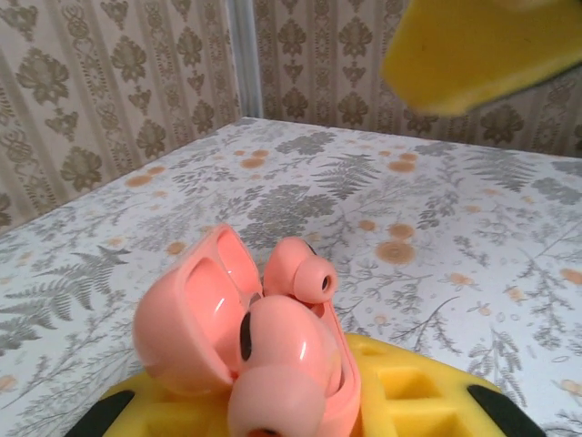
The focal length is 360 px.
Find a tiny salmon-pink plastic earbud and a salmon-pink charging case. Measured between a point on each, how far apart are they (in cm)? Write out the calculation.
Tiny salmon-pink plastic earbud: at (297, 273), depth ≈ 8.9 cm
Salmon-pink charging case: at (215, 266), depth ≈ 7.2 cm
Offset in the image plane ≈ 1.7 cm
Depth offset = 8.9 − 7.2 = 1.7 cm
Distance = √(offset in the image plane² + depth offset²) = √(1.7² + 1.7²) = 2.4 cm
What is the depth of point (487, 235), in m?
0.39
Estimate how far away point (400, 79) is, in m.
0.09
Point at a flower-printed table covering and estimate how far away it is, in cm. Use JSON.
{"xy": [451, 241], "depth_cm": 38.2}
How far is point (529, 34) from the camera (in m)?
0.09
